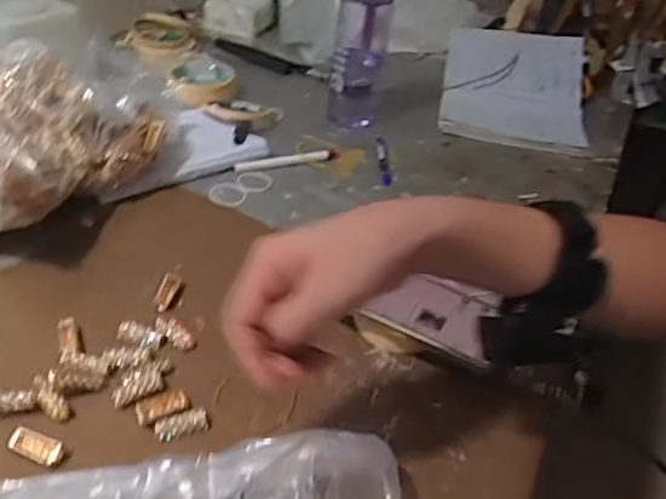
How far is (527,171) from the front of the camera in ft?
2.881

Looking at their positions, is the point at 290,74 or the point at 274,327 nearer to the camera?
the point at 274,327

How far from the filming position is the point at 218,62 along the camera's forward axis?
99.9cm

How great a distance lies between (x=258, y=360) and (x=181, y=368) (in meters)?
0.175

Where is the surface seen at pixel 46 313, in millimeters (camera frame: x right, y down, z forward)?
(-238, 53, 568)

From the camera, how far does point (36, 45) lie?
27.04 inches

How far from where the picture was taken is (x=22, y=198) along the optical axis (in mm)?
563

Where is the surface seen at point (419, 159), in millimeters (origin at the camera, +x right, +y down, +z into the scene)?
(110, -114, 866)

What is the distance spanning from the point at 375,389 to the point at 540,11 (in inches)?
37.44

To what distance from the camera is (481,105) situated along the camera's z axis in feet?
3.351

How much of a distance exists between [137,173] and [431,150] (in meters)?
0.384

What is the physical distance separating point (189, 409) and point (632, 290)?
317 mm

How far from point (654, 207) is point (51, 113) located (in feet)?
4.336

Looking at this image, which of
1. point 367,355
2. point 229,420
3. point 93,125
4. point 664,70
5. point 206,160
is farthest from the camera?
point 664,70

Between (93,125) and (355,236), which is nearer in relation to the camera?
(355,236)

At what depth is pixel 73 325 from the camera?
552 millimetres

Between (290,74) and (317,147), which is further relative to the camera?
(290,74)

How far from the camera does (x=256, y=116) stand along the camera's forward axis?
2.891ft

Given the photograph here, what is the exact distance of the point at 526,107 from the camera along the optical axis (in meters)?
1.022

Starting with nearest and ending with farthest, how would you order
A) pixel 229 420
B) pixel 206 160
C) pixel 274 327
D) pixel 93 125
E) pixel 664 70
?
pixel 274 327, pixel 229 420, pixel 93 125, pixel 206 160, pixel 664 70

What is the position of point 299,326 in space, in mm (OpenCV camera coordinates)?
(-18, 41, 367)

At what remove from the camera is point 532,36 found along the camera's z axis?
3.704 ft

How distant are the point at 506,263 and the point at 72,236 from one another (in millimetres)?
445
